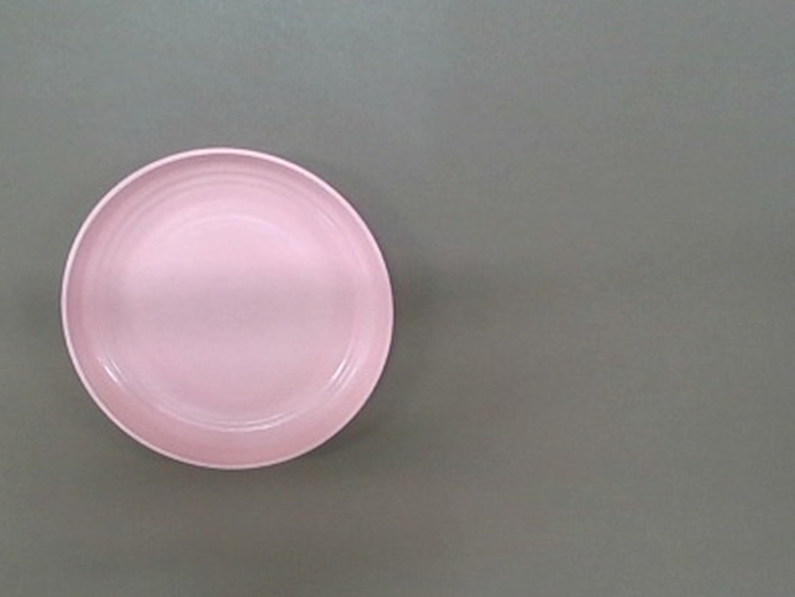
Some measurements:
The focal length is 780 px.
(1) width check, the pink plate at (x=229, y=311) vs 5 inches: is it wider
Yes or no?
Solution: yes
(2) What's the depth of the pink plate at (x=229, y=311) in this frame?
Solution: 19.2 inches
